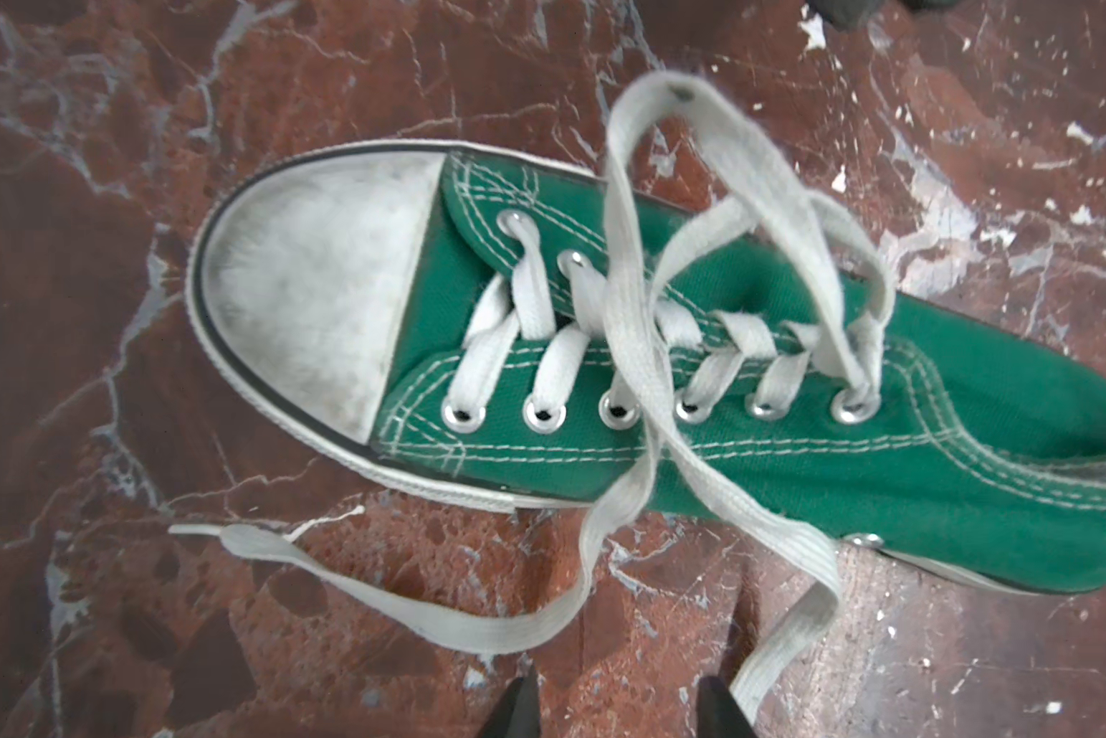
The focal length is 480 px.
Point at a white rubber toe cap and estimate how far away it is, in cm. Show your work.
Location: (308, 258)
Opposite edges: (273, 388), (337, 152)
Apparent size = sqrt((337 - 273)**2 + (388 - 152)**2) = 245 px
Physical size ~ 5.5 cm
Depth = focal length * physical size / apparent size = 480 * 5.5 / 245 = 10.8 cm
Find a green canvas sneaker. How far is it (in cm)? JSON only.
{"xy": [523, 338], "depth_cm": 11.2}
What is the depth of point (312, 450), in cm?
14.7
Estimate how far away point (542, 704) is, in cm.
14.7
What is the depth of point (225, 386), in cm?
14.6
